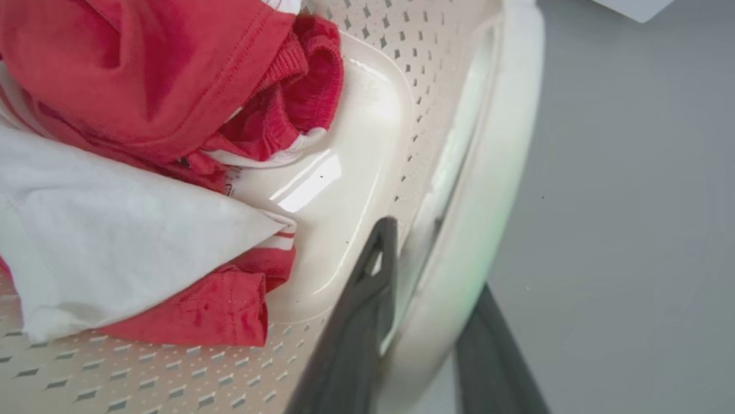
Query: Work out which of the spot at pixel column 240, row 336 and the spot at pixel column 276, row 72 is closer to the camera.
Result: The spot at pixel column 240, row 336, I think.
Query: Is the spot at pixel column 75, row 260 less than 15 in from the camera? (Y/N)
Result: Y
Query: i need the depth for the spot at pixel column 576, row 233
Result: The depth is 13.9 in.
